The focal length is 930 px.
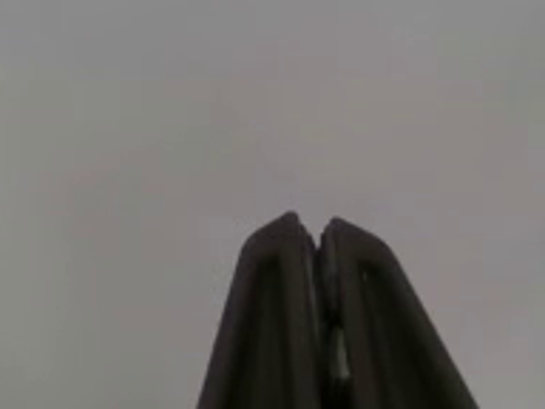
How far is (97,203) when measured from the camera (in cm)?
36.7

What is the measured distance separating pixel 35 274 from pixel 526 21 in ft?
0.796

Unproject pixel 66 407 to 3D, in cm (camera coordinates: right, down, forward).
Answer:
(-10.5, 10.2, 45.5)

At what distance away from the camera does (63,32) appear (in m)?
0.327

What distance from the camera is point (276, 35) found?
0.965 feet

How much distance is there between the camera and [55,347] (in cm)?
43.2

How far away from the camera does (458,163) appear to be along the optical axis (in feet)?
0.968

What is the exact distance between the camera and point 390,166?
0.305 meters

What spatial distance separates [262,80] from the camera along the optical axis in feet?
1.001

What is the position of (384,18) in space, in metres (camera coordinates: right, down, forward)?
(0.032, -0.054, 0.278)

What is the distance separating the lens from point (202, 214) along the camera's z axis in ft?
1.137

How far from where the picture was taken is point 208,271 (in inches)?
14.28

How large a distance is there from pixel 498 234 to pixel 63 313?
8.10 inches

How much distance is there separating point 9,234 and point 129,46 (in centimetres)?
12.2

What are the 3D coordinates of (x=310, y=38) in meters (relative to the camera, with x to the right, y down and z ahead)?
(0.011, -0.051, 0.290)
